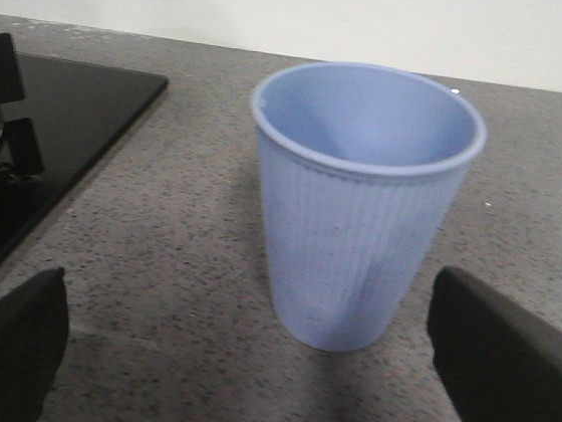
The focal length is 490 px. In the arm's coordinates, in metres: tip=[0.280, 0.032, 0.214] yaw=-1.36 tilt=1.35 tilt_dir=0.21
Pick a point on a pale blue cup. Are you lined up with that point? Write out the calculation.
Pale blue cup: at (363, 201)
Going straight down, the gripper lands: below the image
Offset right in the image ≈ 0.033 m
Offset up in the image ≈ 0.041 m
Image right, in the arm's axes = (cos(yaw), sin(yaw)) = (cos(-1.36), sin(-1.36)) = (0.209, -0.978)
Image up, in the arm's axes = (-sin(yaw), cos(yaw)) = (0.978, 0.209)
Move = offset right * image right + offset up * image up = 0.033 * (0.209, -0.978) + 0.041 * (0.978, 0.209) = (0.047, -0.024) m
Goal = tip + move = (0.280, 0.032) + (0.047, -0.024) = (0.327, 0.008) m
Distance to move = sqrt(0.047^2 + (-0.024)^2) = 0.053 m
Lined up (within 0.02 m)? 0.053 >= 0.02, so no
